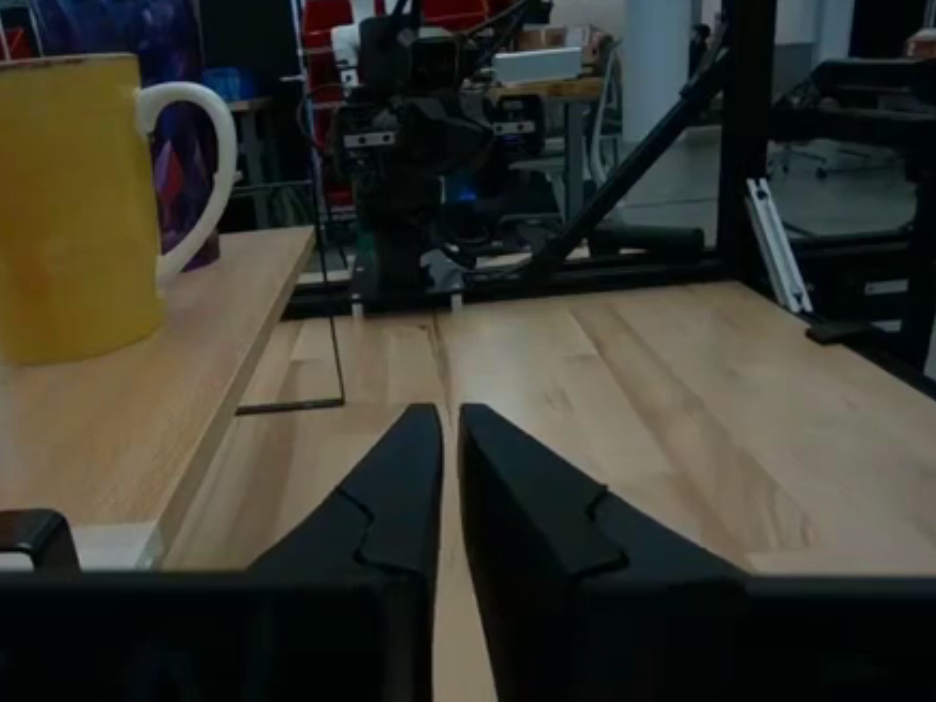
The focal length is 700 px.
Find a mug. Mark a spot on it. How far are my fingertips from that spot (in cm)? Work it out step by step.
Where the fingertips would meet: pixel (460, 444), depth ≈ 11.0 cm
Mug: pixel (31, 125), depth ≈ 25.1 cm
Ahead = object depth - fingertip depth = 25.1 - 11.0 = 14.1 cm
Right of the fingertips ≈ -14.3 cm
Down from the fingertips ≈ -9.1 cm
Total distance = √(ahead² + right² + down²) = √(14.1² + (-14.3)² + (-9.1)²) = 22.0 cm
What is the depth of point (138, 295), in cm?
30.1
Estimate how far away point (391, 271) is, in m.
0.770
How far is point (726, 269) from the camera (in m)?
0.770
